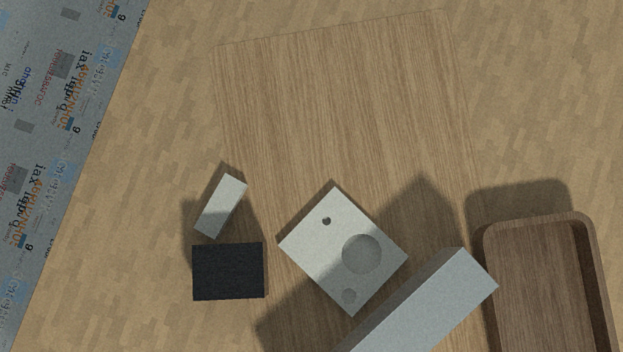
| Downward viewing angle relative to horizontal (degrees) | 83° |
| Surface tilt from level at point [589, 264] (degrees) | 90° |
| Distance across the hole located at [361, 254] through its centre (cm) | 5 centimetres |
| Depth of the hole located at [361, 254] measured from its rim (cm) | 1 centimetre |
